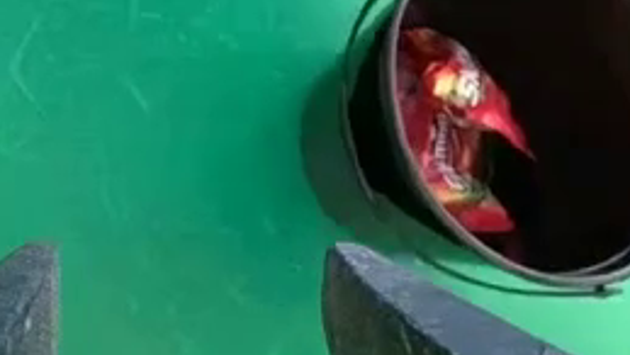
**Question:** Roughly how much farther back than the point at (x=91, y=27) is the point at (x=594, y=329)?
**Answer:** roughly 3.7 inches

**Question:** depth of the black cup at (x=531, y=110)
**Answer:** roughly 16.6 inches

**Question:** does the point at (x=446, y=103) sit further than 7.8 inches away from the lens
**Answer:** yes

